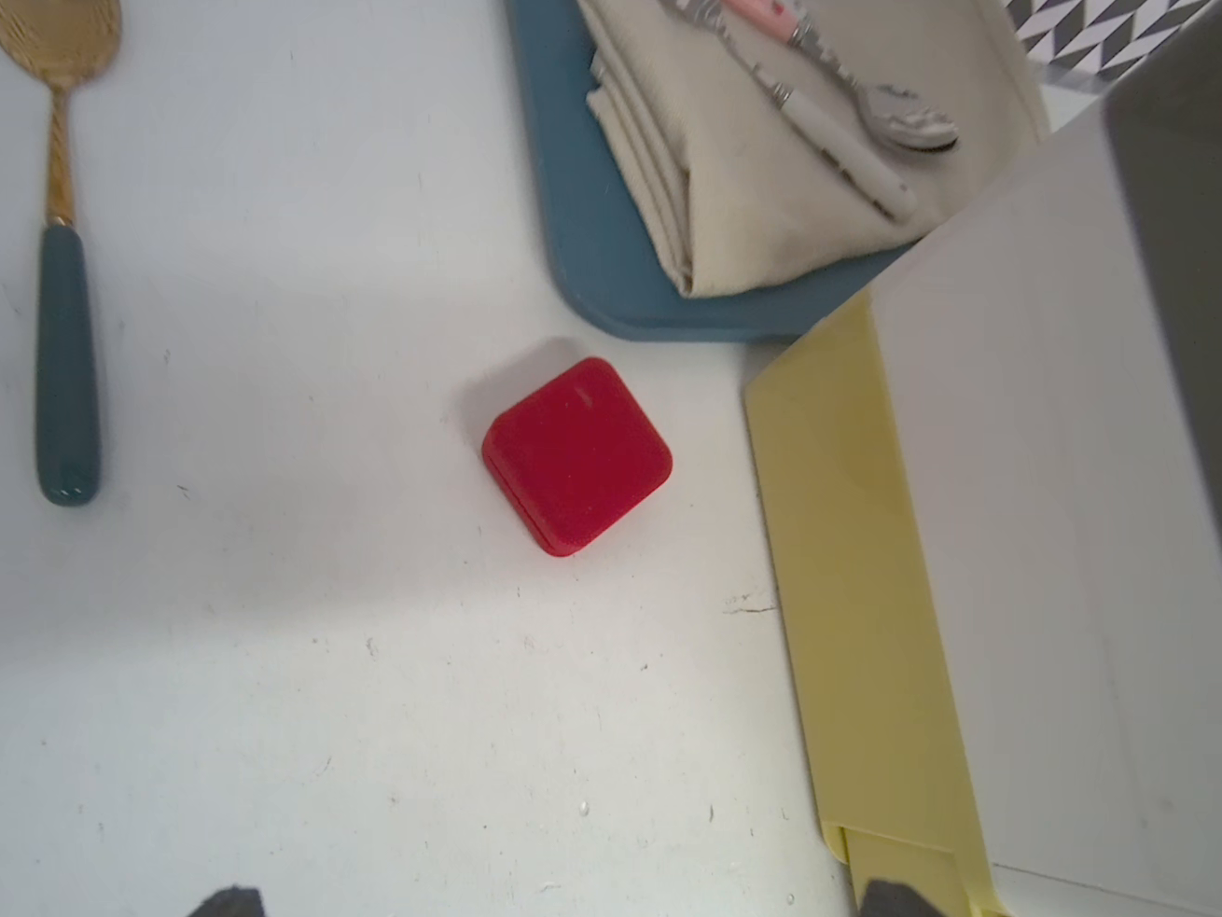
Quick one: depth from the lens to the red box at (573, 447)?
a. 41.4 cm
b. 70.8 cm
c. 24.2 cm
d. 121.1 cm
c
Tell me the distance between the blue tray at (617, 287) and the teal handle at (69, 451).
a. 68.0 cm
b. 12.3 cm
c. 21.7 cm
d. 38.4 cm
c
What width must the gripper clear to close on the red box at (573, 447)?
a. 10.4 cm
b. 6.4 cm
b
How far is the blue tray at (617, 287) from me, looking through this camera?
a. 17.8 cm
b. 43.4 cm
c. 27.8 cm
c
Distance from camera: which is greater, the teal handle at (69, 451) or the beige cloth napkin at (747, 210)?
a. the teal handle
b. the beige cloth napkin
b
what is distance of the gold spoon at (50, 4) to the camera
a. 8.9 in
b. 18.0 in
a
